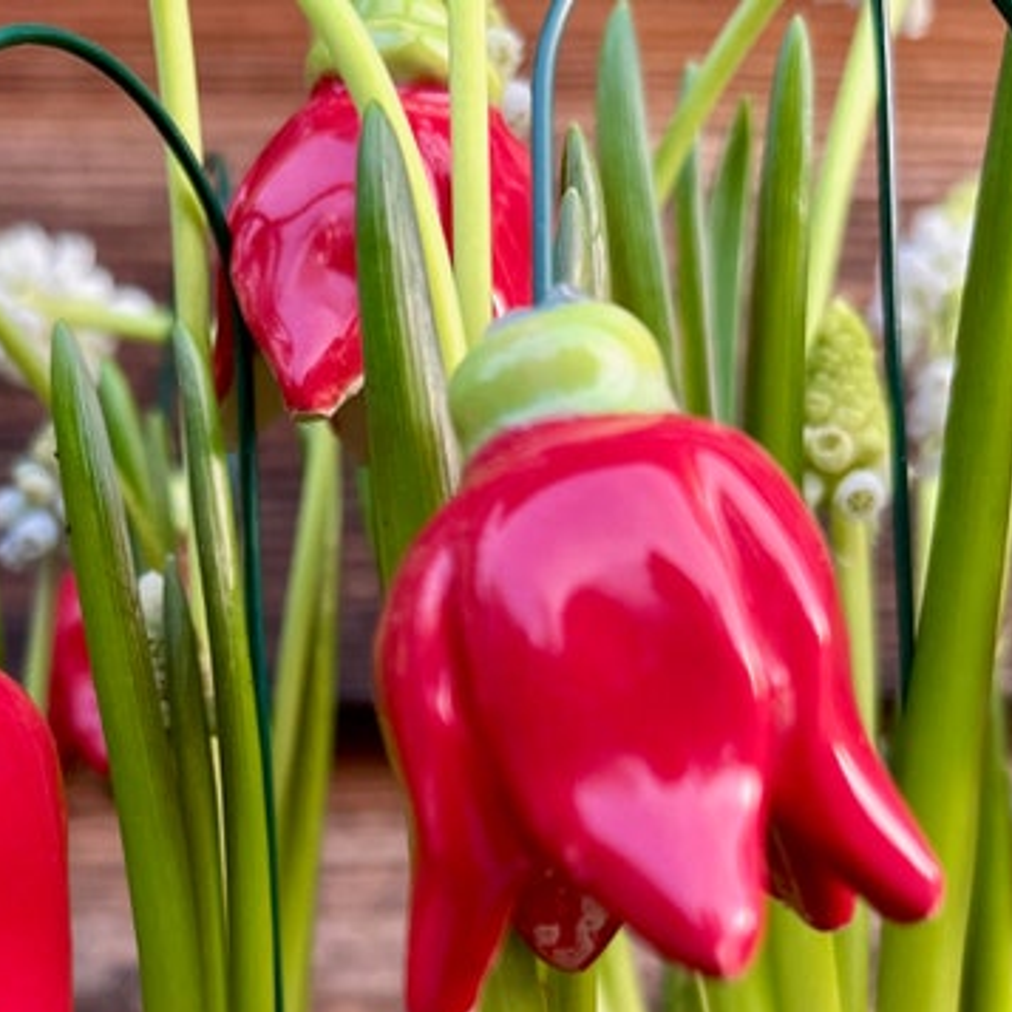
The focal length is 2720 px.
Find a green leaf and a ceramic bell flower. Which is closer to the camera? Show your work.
Green leaf: pixel (398, 352), depth: about 20.8 cm
Ceramic bell flower: pixel (622, 684), depth: about 17.8 cm
Depths: 17.8 < 20.8
Answer: ceramic bell flower
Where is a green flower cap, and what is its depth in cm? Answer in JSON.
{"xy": [557, 369], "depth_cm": 18.7}
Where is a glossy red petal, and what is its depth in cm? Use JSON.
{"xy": [440, 800], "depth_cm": 18.2}
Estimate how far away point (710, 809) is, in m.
0.175
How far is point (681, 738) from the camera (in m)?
0.176
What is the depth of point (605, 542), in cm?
17.8
